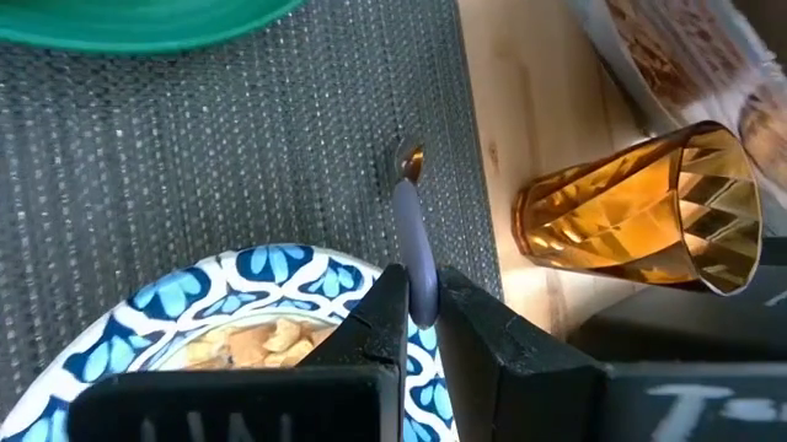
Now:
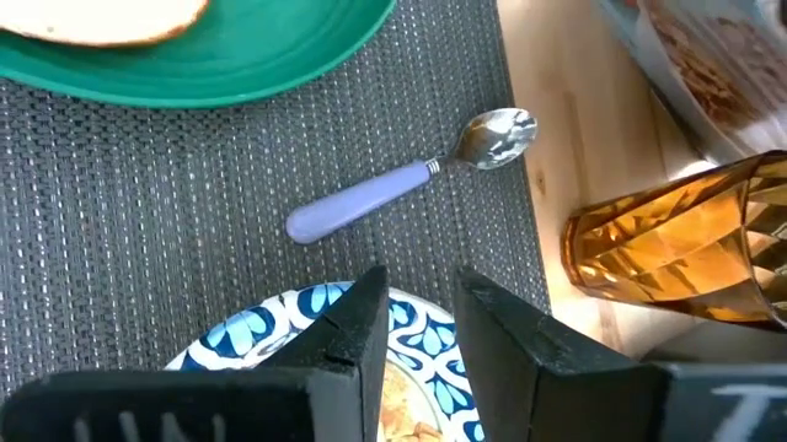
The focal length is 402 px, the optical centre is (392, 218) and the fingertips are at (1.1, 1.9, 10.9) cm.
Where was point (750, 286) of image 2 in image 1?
[678, 250]
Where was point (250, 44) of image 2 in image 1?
out of view
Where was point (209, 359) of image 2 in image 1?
[137, 321]
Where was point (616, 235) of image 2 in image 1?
[560, 201]
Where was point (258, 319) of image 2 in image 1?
[192, 280]
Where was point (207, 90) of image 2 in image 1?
[131, 35]
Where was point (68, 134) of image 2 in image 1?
out of view
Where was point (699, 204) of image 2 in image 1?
[637, 172]
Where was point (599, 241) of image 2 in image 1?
[547, 210]
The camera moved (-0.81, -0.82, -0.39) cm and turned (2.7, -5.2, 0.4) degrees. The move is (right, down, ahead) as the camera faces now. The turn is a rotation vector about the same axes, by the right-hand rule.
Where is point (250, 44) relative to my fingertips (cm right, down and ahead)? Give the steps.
Match in image 1: out of view, so can't triangulate
Estimated depth ≈ 19.8 cm
Right of the camera = (x − centre x) × depth / focal length = (250 − 392) × 19.8 / 402 = -7.0 cm
Down from the camera = (y − centre y) × depth / focal length = (44 − 218) × 19.8 / 402 = -8.6 cm
Offset = (right, down, depth) − fingertips = (-7.0, -8.6, 19.8) − (1.1, 1.9, 10.9) = (-8.1, -10.5, 8.9) cm
If I closed now, would that point be between the fingertips? no
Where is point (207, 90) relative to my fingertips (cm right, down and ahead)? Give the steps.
Match in image 1: (131, 35)
Lens distortion: small
Without the rotation = (131, 35) rotated by (-2.7, 5.2, -0.4) degrees = (183, 68)
Parallax in x = 183 − 207 = -24 px
Pixels from centre = 183 − 392 = -209 px
Depth = (focal length × move right − pixels from centre × move ahead) / parallax = (402 × (-0.81) − (-209) × (-0.39)) / (-24) = (-325.62 − 81.51) / (-24) = -407.13 / (-24) = 17.0 cm
Right of the camera = (x − centre x) × depth / focal length = (207 − 392) × 17.0 / 402 = -7.8 cm
Down from the camera = (y − centre y) × depth / focal length = (90 − 218) × 17.0 / 402 = -5.4 cm
Offset = (right, down, depth) − fingertips = (-7.8, -5.4, 17.0) − (1.1, 1.9, 10.9) = (-8.9, -7.3, 6.1) cm
If I closed now, would that point be between the fingertips? no
